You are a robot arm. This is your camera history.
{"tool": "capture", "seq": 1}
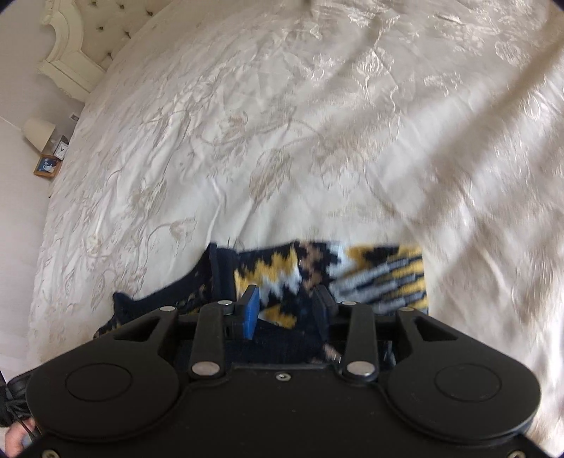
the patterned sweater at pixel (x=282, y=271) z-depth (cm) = 19.1
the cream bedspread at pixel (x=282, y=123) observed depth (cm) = 24.9
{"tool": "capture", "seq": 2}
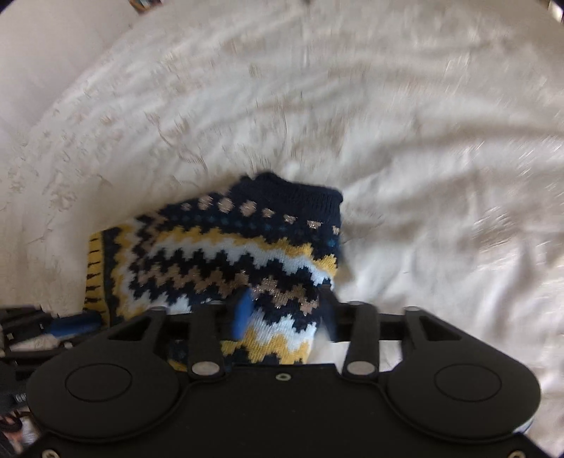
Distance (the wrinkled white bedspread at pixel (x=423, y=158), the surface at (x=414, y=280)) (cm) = 11.0
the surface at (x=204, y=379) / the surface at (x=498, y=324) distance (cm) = 19.4
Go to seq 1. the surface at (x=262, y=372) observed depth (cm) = 5.6
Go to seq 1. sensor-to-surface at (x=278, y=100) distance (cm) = 26.7
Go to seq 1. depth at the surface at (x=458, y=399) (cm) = 3.9
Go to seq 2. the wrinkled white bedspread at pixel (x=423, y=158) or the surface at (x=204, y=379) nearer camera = surface at (x=204, y=379)
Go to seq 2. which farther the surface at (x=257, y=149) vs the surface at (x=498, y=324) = surface at (x=257, y=149)
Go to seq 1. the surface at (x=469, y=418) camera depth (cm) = 3.2
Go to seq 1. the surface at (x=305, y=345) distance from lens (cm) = 16.1
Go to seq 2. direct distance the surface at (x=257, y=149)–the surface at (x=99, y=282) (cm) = 20.2
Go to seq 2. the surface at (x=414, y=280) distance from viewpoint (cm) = 16.6
